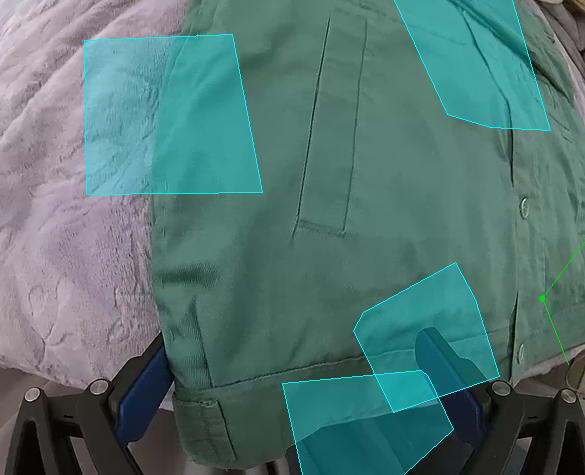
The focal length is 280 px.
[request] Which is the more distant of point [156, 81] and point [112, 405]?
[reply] The more distant is point [156, 81].
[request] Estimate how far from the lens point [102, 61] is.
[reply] Estimated at 117 millimetres.
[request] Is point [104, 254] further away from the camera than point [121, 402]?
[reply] Yep
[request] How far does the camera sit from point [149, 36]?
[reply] The camera is 123 millimetres from point [149, 36].
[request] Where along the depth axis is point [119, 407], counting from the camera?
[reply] 63 millimetres from the camera.
